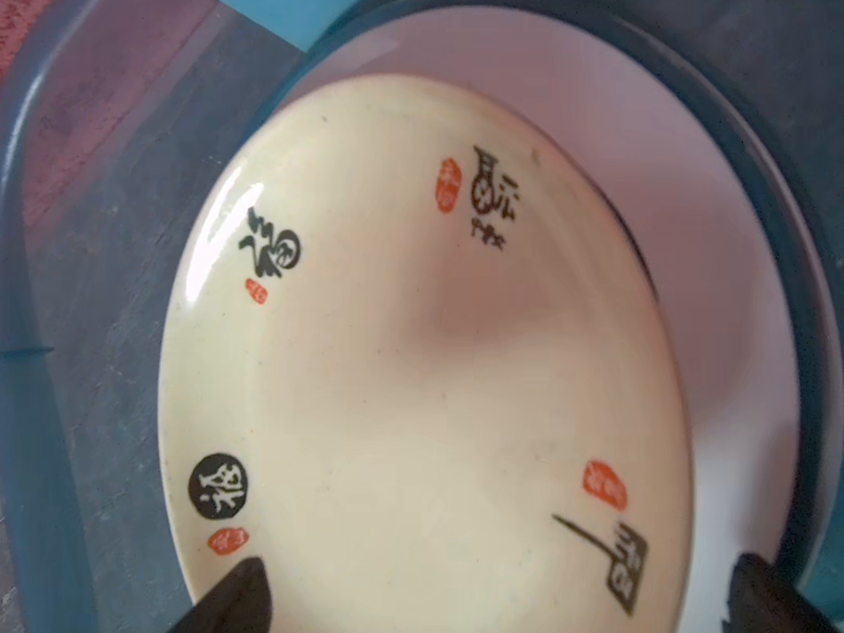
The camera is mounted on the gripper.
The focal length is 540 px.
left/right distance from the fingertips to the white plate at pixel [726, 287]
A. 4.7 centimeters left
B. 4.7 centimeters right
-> B
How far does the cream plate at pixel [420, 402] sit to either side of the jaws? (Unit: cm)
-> 1.5 centimeters left
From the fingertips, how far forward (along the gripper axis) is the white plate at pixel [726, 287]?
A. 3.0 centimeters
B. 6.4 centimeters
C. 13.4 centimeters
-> A
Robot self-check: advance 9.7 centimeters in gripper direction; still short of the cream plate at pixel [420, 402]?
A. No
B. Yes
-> A
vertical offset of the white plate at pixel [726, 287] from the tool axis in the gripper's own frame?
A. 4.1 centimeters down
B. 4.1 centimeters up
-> B
